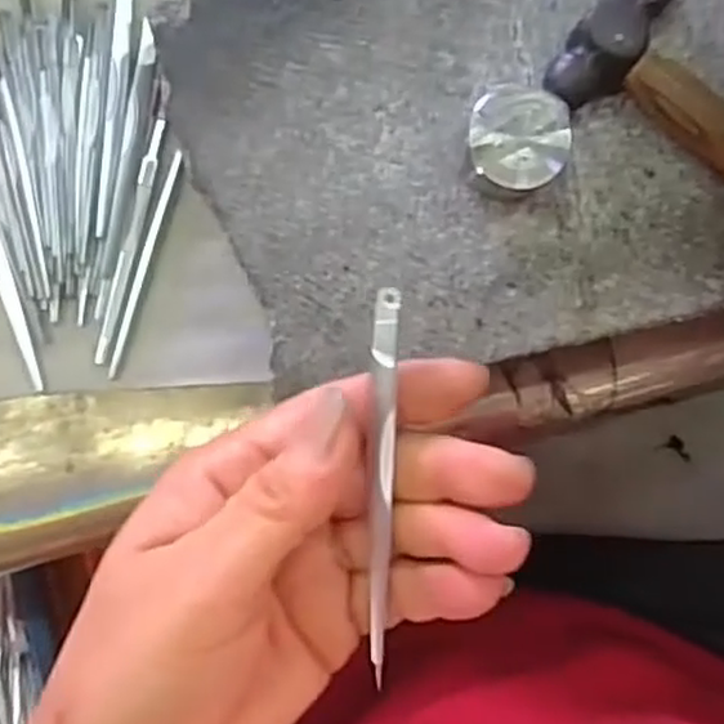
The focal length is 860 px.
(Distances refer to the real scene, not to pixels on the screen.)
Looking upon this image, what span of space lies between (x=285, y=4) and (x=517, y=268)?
0.121m

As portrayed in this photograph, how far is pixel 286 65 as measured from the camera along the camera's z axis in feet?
0.948

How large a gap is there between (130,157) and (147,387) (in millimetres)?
91

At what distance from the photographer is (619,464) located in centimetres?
41.0

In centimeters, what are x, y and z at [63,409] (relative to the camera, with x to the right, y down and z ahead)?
(-11.9, 1.9, 34.1)

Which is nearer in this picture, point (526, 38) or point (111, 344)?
point (526, 38)

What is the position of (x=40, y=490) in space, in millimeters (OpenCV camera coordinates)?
(-128, 51, 340)

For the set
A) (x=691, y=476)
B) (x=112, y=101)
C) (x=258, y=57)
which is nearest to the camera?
(x=258, y=57)

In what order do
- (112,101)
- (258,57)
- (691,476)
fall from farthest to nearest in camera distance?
(691,476)
(112,101)
(258,57)

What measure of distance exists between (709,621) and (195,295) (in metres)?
0.317

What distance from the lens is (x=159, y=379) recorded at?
0.344 m

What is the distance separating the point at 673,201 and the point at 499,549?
0.501 feet

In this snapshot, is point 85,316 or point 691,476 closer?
point 85,316

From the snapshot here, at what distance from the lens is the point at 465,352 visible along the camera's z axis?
29.9cm

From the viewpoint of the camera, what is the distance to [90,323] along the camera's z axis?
1.107ft

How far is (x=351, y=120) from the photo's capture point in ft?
0.956

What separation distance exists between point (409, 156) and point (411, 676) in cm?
22.2

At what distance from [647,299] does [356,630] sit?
15.2cm

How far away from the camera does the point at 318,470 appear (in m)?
0.214

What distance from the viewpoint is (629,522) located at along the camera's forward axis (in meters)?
0.417

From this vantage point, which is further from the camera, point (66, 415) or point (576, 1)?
point (66, 415)

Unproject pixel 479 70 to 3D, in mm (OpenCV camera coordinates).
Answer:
(41, -101, 296)

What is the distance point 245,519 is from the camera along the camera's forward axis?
211 mm
